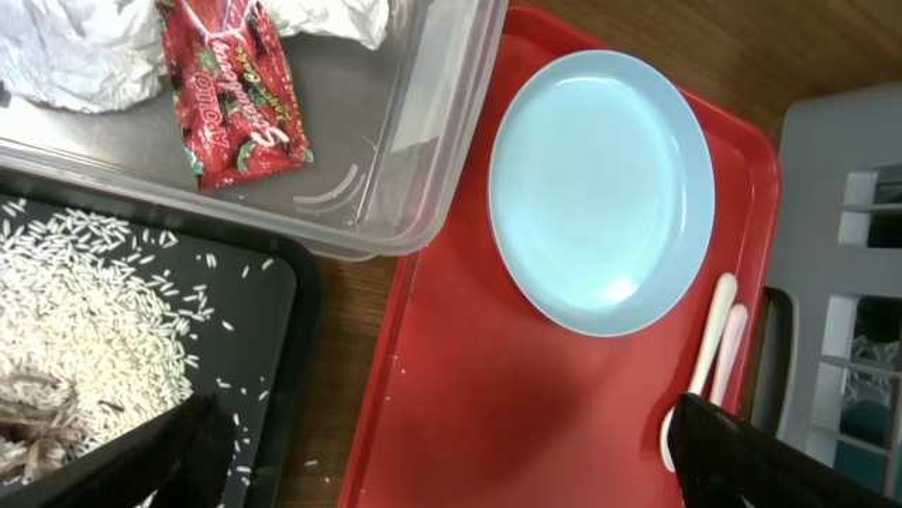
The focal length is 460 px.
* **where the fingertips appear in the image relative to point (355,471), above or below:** above
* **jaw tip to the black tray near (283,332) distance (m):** 0.171
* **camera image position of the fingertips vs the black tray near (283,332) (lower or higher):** lower
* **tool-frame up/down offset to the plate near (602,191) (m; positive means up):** -0.027
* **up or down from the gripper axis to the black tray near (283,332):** down
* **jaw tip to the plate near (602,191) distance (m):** 0.255
